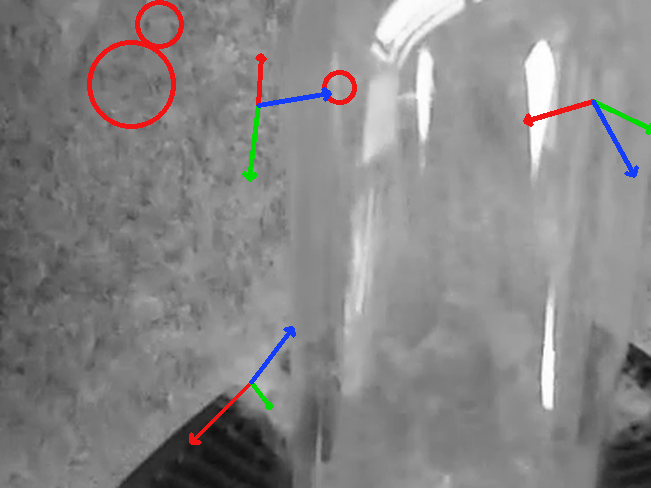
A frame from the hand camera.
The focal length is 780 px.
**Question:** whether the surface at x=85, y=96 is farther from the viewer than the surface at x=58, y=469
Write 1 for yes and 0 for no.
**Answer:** 0

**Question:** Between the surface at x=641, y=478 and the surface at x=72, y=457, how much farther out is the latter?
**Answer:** 7.3 centimeters

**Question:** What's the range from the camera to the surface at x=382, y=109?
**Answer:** 12.6 centimeters

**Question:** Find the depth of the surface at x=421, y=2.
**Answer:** 12.2 centimeters

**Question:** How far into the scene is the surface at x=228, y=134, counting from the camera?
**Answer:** 14.2 centimeters

